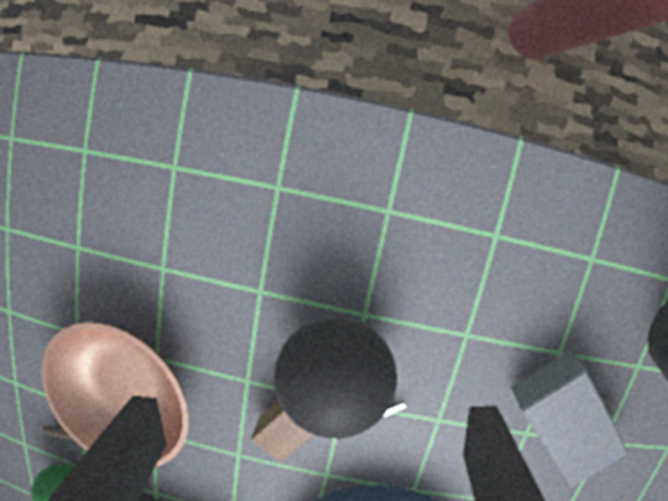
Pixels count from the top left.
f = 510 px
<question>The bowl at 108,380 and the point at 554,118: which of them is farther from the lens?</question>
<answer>I think the point at 554,118.</answer>
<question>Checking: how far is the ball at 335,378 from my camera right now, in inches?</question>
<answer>Somewhere near 7.9 inches.</answer>
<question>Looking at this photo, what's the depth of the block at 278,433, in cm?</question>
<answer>The camera is 24.6 centimeters from the block at 278,433.</answer>
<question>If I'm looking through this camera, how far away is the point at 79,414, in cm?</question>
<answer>26.7 centimeters, roughly.</answer>
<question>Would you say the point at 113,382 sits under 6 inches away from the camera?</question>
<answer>no</answer>
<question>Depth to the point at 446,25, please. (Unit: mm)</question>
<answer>I'd say 758 millimeters.</answer>
